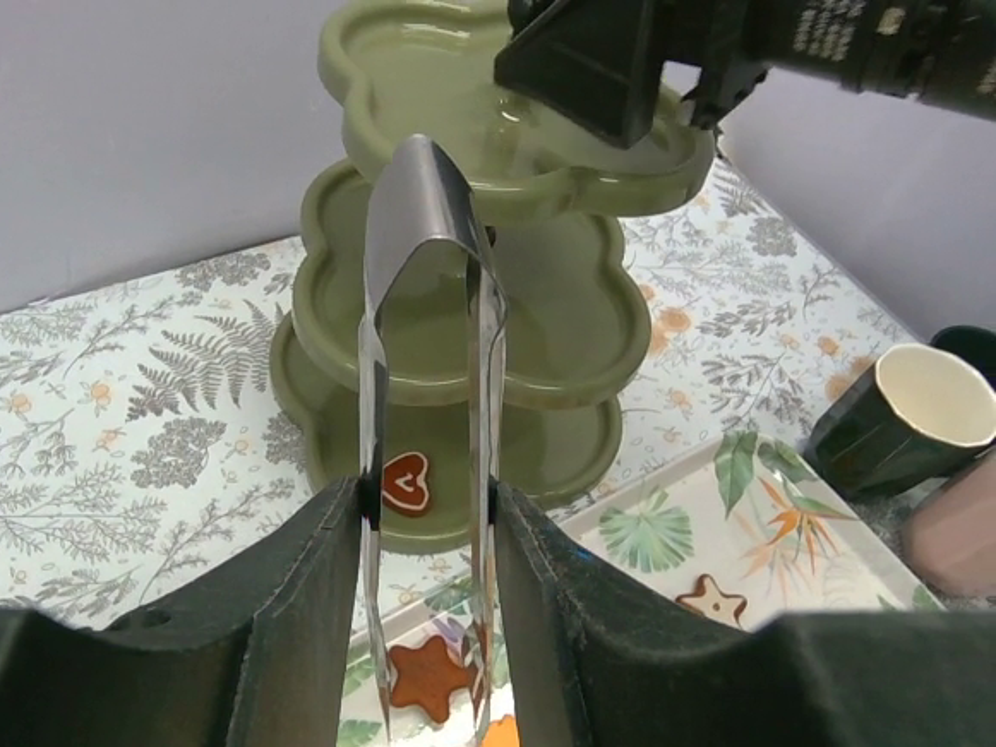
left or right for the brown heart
left

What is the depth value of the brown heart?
0.477 m

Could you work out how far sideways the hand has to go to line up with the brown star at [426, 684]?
left 0.004 m

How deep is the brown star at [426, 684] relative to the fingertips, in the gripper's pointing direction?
0.051 m

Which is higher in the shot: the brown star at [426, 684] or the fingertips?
the fingertips

